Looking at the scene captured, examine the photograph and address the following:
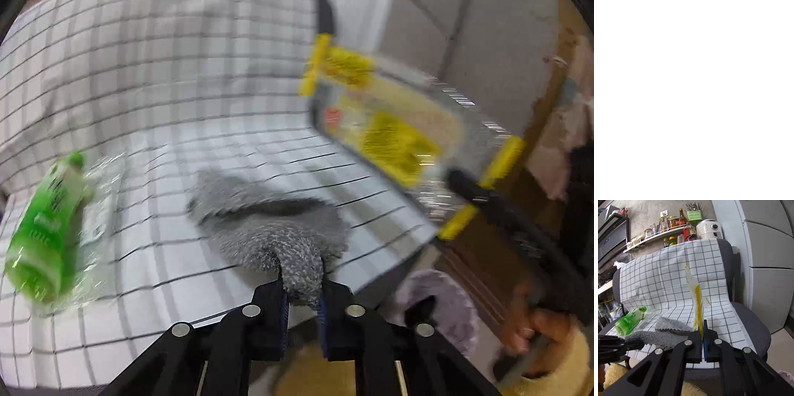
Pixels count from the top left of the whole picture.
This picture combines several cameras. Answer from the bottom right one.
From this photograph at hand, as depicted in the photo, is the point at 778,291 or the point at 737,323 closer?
the point at 737,323

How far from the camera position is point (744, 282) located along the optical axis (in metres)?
0.55

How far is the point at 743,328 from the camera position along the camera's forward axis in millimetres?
244

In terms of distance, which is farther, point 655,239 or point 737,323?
point 655,239

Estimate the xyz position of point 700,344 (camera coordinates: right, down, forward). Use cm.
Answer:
(0.4, 4.3, 7.8)

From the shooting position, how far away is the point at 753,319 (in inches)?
10.74

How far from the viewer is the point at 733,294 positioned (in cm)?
62.1

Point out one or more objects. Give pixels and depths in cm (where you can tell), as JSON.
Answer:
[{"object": "green bottle", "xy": [629, 320], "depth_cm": 31.3}, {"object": "grey rag", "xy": [665, 332]}, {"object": "checked cloth", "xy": [674, 278], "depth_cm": 47.0}]

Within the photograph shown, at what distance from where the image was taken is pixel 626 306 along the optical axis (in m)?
0.52

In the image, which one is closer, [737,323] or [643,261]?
[737,323]

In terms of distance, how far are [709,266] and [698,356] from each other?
1.436 feet

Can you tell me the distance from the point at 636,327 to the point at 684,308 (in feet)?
0.86

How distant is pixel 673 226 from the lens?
0.68m

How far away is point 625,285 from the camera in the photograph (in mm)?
479

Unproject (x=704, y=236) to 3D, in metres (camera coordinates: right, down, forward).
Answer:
(0.066, -0.501, 0.637)

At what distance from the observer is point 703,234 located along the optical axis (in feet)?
2.09

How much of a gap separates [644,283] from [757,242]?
2.159ft

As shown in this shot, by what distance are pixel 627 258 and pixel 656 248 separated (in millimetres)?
427
